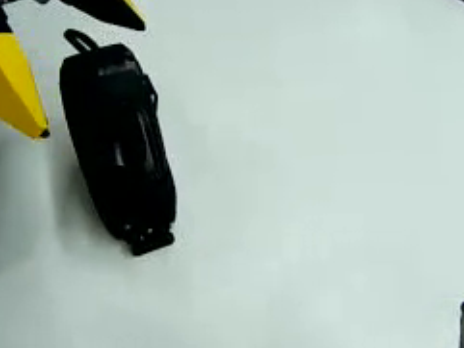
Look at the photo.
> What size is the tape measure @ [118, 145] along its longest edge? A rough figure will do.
~11 cm
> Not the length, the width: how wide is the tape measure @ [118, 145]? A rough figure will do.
~4 cm
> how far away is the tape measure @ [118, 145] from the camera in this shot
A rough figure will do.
~19 cm
